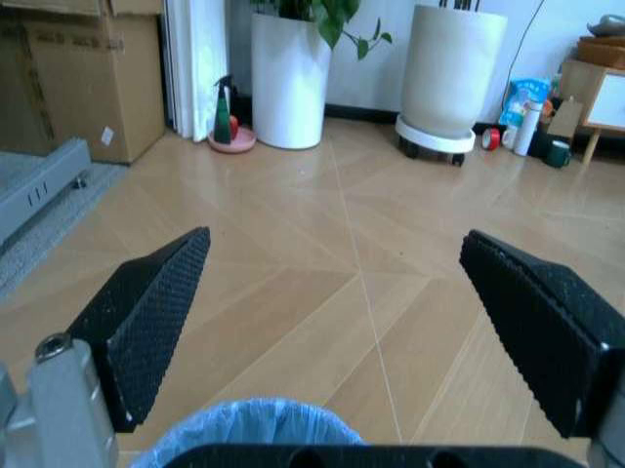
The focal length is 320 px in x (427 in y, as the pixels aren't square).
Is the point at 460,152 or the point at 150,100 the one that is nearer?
the point at 150,100

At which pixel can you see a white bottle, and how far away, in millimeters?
(528, 130), 1746 millimeters

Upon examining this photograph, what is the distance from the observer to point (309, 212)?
3.530ft

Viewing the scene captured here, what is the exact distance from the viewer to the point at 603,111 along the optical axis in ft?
5.53

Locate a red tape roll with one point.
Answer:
(490, 139)

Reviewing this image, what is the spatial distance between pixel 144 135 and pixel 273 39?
59.8cm

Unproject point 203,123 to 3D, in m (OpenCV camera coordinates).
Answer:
(-0.468, -0.368, 1.379)

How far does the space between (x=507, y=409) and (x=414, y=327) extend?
8.45 inches

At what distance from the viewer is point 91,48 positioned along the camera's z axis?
101.0cm

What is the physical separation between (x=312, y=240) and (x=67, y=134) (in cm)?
92.6

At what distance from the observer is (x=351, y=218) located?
1079 millimetres

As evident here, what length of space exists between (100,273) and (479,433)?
0.86m

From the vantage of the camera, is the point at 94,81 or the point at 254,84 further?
the point at 254,84

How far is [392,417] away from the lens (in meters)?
0.58

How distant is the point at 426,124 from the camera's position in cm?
148.2

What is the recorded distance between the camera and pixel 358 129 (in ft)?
5.97

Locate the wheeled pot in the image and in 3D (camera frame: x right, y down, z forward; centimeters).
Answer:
(451,73), at (61.0, -52.6, 136.1)

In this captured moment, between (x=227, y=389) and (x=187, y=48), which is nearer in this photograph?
(x=227, y=389)

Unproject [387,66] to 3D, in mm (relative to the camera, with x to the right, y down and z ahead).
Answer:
(449, -743, 1850)

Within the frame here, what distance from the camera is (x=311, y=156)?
143.9 centimetres
